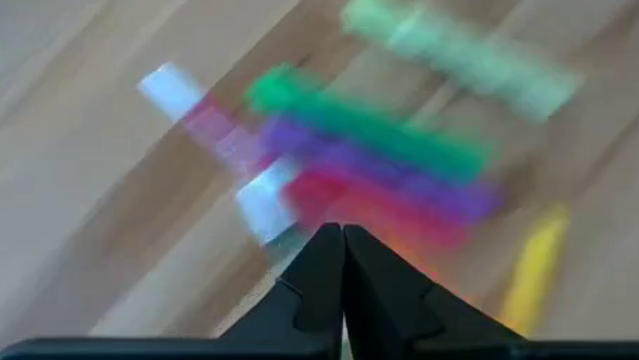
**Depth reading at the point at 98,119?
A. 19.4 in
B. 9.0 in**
B. 9.0 in

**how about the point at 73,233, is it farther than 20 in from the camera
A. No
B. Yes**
A. No

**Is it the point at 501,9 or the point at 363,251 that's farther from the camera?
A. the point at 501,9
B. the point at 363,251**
A. the point at 501,9

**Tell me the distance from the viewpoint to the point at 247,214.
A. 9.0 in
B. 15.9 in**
A. 9.0 in

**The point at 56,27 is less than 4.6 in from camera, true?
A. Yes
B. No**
B. No

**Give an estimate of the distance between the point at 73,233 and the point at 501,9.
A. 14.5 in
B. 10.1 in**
B. 10.1 in

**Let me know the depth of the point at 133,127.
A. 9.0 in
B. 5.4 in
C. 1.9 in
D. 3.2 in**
A. 9.0 in

